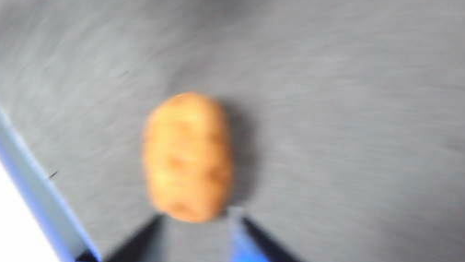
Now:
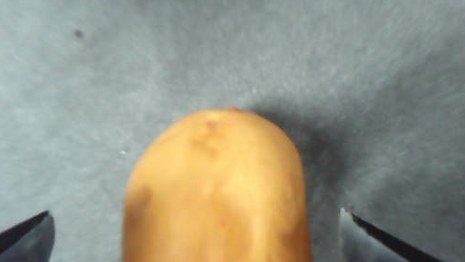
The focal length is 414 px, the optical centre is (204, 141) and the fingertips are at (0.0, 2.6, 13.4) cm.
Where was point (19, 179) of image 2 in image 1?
[93, 145]
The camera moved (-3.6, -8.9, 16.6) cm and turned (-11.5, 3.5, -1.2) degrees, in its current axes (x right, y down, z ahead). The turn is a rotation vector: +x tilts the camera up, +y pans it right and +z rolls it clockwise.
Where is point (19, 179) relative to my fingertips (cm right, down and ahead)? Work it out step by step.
In image 1: (93, 145)
Lens distortion: small
With the camera's turn undone = (93, 145) rotated by (11.5, -3.5, 1.2) degrees = (64, 57)
Disparity in y = 57 − 179 = -122 px
Pixels from centre = 57 − 141 = -84 px
Depth = (focal length × move down − pixels from centre × move ahead) / disparity = (414 × (-8.9) − (-84) × 16.6) / (-122) = (-3684.6 − (-1394.4)) / (-122) = -2290.2 / (-122) = 18.8 cm
Right of the camera = (x − centre x) × depth / focal length = (19 − 204) × 18.8 / 414 = -8.4 cm
Down from the camera = (y − centre y) × depth / focal length = (179 − 141) × 18.8 / 414 = 1.7 cm
Offset = (right, down, depth) − fingertips = (-8.4, 1.7, 18.8) − (0.0, 2.6, 13.4) = (-8.4, -0.9, 5.4) cm
Would closing now pinch that exact spot? no
